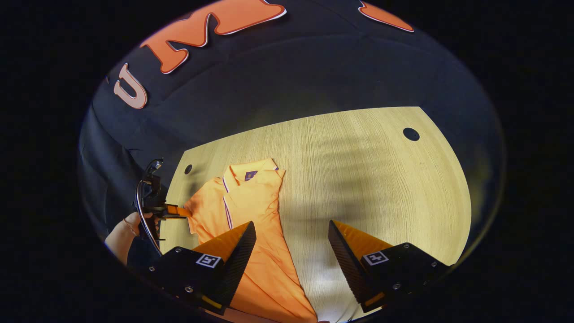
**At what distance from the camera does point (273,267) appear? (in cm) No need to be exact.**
Roughly 23 centimeters.

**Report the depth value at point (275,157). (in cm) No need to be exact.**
Roughly 41 centimeters.

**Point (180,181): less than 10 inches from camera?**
No.

